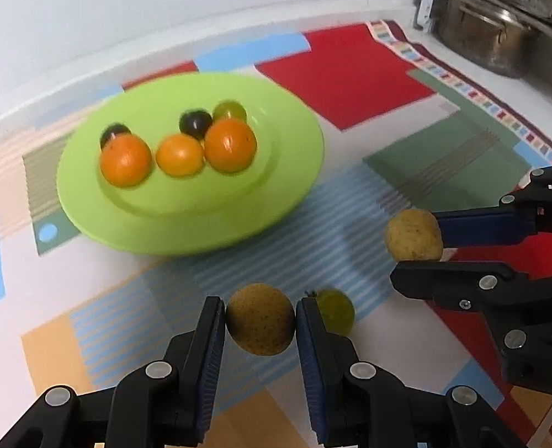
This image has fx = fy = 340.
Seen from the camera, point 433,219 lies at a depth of fourteen centimetres.
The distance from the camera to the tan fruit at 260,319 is twelve centimetres.
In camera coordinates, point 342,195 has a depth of twenty-five centimetres.
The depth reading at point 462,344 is eighteen centimetres.
